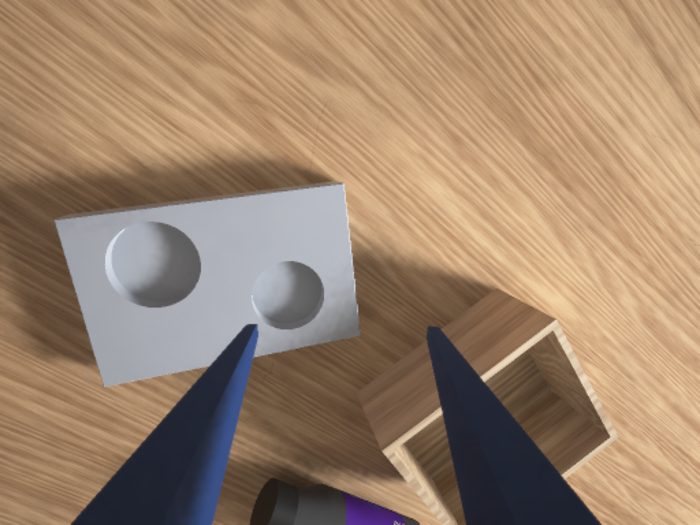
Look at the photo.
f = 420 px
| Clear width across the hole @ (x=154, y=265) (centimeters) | 4.0 |
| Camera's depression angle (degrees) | 71 |
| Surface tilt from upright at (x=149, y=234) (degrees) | 90 |
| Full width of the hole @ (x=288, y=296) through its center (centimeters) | 3.6 |
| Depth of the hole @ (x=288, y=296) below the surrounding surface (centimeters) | 0.8 |
